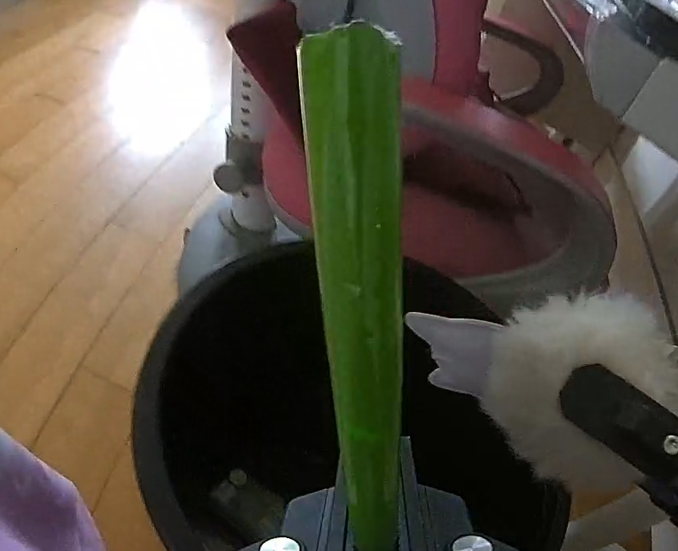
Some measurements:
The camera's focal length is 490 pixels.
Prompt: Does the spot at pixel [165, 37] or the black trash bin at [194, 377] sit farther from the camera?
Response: The spot at pixel [165, 37], I'd say.

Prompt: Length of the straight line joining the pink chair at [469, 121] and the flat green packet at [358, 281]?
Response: 30.4 centimeters or so.

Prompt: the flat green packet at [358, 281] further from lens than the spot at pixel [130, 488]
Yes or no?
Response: No.

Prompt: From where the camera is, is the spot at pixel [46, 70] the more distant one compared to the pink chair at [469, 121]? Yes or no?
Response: Yes.

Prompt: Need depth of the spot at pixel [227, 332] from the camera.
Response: 33.4 centimeters or so.

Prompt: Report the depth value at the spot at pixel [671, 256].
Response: 91.8 centimeters, roughly.

